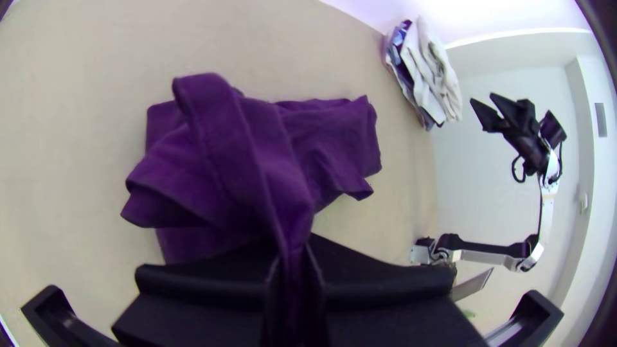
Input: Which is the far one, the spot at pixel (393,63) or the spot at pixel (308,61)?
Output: The spot at pixel (393,63) is further away.
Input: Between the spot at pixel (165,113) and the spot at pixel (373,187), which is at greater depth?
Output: The spot at pixel (373,187) is deeper.
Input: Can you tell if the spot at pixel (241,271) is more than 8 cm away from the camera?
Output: No
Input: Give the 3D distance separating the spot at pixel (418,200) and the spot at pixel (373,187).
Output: 27.1 cm
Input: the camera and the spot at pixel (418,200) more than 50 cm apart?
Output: Yes
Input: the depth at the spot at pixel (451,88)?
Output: The depth is 47.9 cm.
